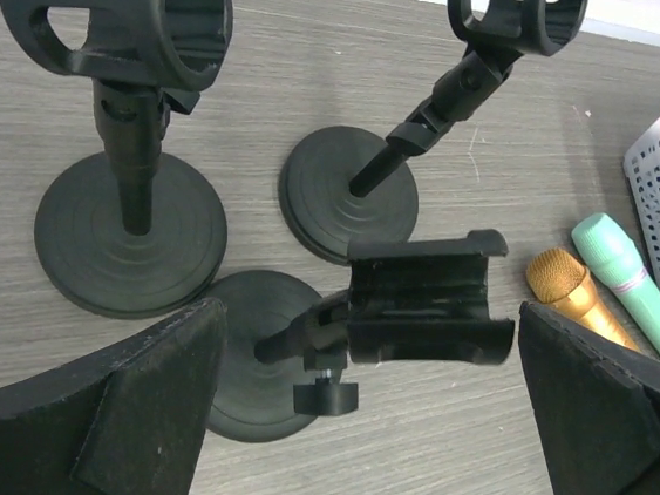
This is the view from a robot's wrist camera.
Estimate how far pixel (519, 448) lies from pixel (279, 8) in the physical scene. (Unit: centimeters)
40.7 cm

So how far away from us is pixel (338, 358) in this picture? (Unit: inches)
8.3 in

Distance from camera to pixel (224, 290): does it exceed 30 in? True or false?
False

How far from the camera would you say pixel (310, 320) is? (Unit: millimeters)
204 mm

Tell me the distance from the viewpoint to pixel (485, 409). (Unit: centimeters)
38.8 cm

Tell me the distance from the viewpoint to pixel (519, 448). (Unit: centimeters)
38.8 cm

